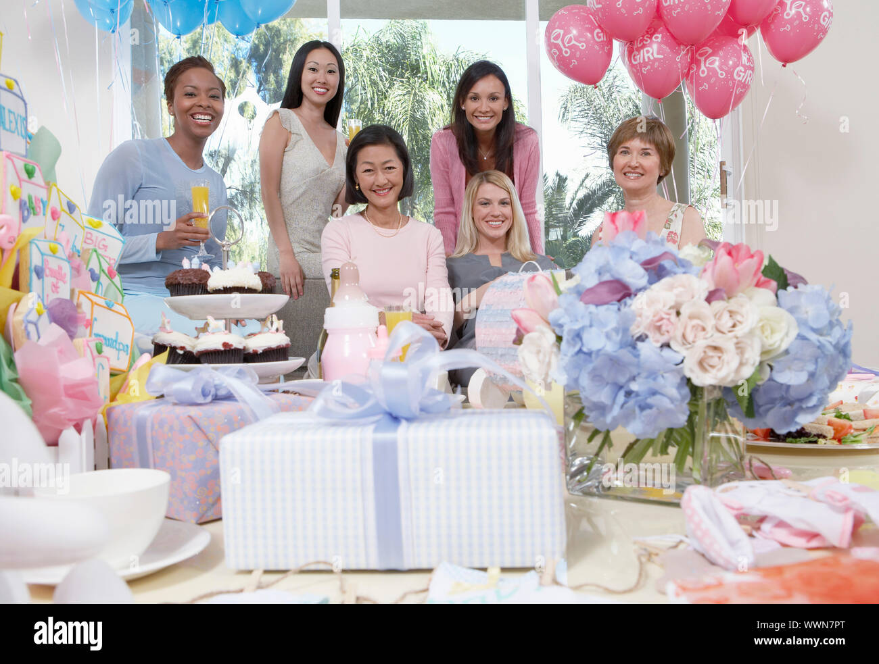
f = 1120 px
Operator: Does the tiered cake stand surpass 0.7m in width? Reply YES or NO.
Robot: NO.
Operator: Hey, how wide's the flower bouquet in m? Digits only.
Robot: 0.337
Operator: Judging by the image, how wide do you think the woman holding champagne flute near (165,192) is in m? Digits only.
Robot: 0.386
